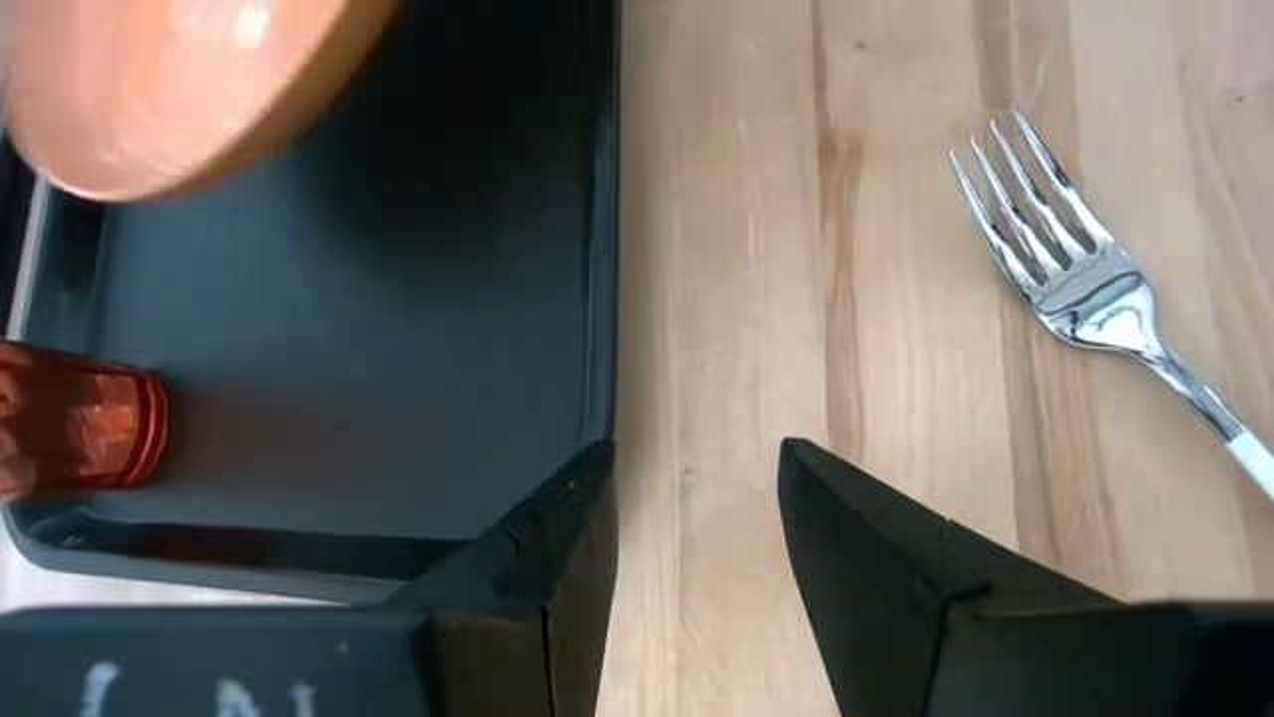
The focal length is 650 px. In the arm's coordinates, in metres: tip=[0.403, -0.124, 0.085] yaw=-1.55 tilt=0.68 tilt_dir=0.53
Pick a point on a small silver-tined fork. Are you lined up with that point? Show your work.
Small silver-tined fork: at (1081, 285)
Going straight down, the gripper lands at: (790, 496)
Error right in the picture ≈ 0.081 m
Error up in the picture ≈ 0.053 m
Picture right, in the arm's axes = (cos(yaw), sin(yaw)) = (cos(-1.55), sin(-1.55)) = (0.021, -1.000)
Picture up, in the arm's axes = (-sin(yaw), cos(yaw)) = (1.000, 0.021)
Move = error right × picture right + error up × picture up = 0.081 × (0.021, -1.000) + 0.053 × (1.000, 0.021) = (0.055, -0.080) m
Goal = tip + move = (0.403, -0.124) + (0.055, -0.080) = (0.458, -0.204) m
Distance to move = √(0.055² + (-0.080)²) = 0.097 m
Lined up (within 0.02 m)? 0.097 ≥ 0.02, so no
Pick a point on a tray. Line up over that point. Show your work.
Tray: at (361, 299)
Going straight down, the gripper lands at: (790, 496)
Error right in the picture ≈ -0.181 m
Error up in the picture ≈ 0.087 m
Picture right, in the arm's axes = (cos(yaw), sin(yaw)) = (cos(-1.55), sin(-1.55)) = (0.021, -1.000)
Picture up, in the arm's axes = (-sin(yaw), cos(yaw)) = (1.000, 0.021)
Move = error right × picture right + error up × picture up = -0.181 × (0.021, -1.000) + 0.087 × (1.000, 0.021) = (0.083, 0.183) m
Goal = tip + move = (0.403, -0.124) + (0.083, 0.183) = (0.486, 0.059) m
Distance to move = √(0.083² + 0.183²) = 0.201 m
Lined up before moving (within 0.02 m)? 0.201 ≥ 0.02, so no
